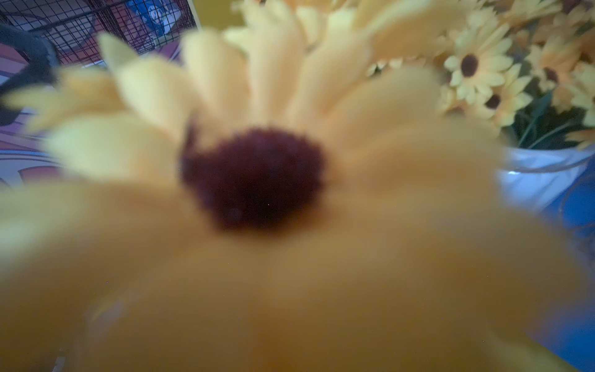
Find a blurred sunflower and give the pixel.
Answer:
[257,180]

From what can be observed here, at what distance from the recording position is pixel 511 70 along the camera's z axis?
0.113 metres

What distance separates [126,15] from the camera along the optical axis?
352mm

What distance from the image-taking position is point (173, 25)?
37.2 cm

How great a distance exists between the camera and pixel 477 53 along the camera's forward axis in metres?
0.119
